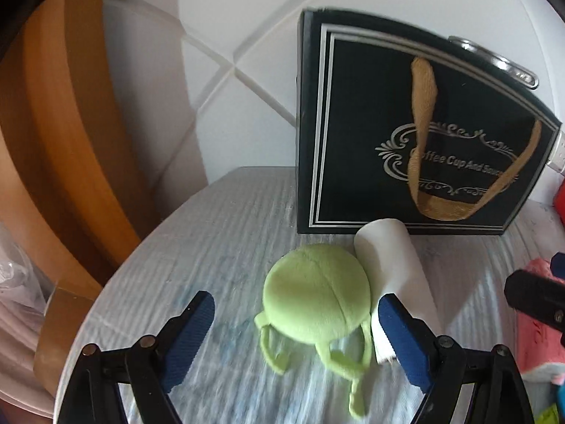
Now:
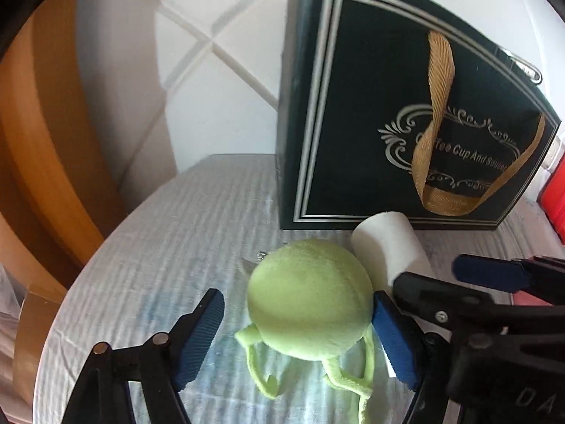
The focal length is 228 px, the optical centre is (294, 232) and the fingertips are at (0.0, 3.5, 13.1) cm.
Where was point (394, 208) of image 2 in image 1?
[395, 214]
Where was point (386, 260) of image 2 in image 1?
[381, 262]
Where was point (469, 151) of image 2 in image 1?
[464, 160]
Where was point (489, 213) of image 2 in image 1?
[493, 218]
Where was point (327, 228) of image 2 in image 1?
[338, 232]
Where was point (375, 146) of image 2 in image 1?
[375, 161]
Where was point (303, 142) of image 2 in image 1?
[313, 159]
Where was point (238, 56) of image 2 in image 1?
[258, 80]
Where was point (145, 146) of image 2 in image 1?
[178, 159]
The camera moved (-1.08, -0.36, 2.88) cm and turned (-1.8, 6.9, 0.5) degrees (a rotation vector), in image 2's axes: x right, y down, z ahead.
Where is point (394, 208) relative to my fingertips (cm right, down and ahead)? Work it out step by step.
Same point in image 1: (395, 214)
Lens distortion: small
Without the rotation = (395, 214) rotated by (1.8, -6.9, -0.5) degrees = (364, 207)
Parallax in x = 364 - 394 = -30 px
Pixels from centre = 364 - 294 = 70 px
Depth = (focal length * move right - pixels from centre * move ahead) / parallax = (228 * (-1.08) - 70 * 2.88) / (-30) = (-246.24 - 201.6) / (-30) = -447.84 / (-30) = 14.9 cm
Right of the camera ≈ 7.1 cm
Down from the camera ≈ -1.7 cm
Offset = (right, down, depth) - fingertips = (7.1, -1.7, 14.9) - (0.0, 3.5, 13.1) = (7.1, -5.2, 1.8) cm
If I closed now, would that point be between the fingertips? no
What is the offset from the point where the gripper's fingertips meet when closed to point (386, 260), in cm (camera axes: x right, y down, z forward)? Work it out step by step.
Same point in image 1: (381, 262)
Lens distortion: small
Without the rotation = (381, 262) rotated by (1.8, -6.9, -0.5) degrees = (351, 253)
Parallax in x = 351 - 386 = -35 px
Pixels from centre = 351 - 294 = 57 px
Depth = (focal length * move right - pixels from centre * move ahead) / parallax = (228 * (-1.08) - 57 * 2.88) / (-35) = (-246.24 - 164.16) / (-35) = -410.4 / (-35) = 11.7 cm
Right of the camera ≈ 5.0 cm
Down from the camera ≈ 1.5 cm
Offset = (right, down, depth) - fingertips = (5.0, 1.5, 11.7) - (0.0, 3.5, 13.1) = (5.0, -2.0, -1.4) cm
If I closed now, would that point be between the fingertips? no
